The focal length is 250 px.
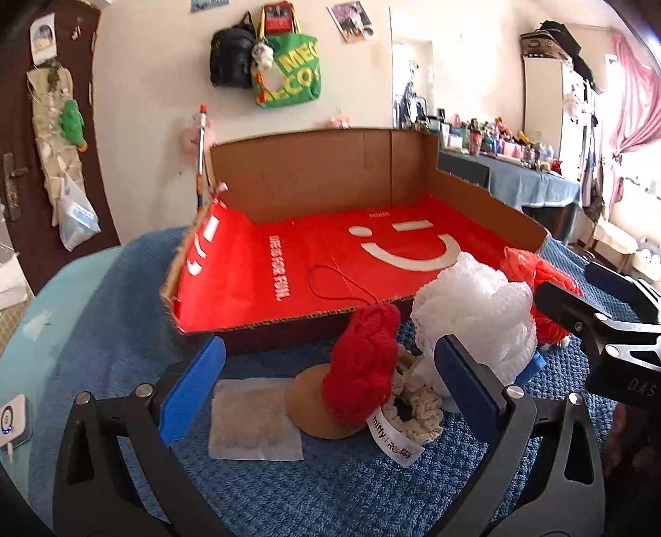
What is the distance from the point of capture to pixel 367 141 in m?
0.363

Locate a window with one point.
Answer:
(636, 174)

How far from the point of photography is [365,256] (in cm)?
28.9

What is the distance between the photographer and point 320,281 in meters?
0.252

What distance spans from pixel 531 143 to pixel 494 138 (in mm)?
393

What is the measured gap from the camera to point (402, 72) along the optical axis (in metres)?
1.131

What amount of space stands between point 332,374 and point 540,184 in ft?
4.763

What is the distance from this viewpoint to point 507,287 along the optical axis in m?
0.104

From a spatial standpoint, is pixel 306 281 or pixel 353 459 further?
pixel 306 281

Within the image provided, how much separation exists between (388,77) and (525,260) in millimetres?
1464

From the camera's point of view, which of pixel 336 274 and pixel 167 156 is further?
pixel 167 156

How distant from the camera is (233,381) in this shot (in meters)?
0.155

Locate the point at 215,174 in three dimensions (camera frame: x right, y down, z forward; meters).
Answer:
(-0.166, -0.131, 0.335)

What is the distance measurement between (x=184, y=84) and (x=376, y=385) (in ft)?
4.771

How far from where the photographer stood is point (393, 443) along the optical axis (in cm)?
9.2

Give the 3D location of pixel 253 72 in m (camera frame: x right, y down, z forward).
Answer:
(-0.333, -0.857, 0.865)

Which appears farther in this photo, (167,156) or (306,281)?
(167,156)

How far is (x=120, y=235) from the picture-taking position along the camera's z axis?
118.4 cm
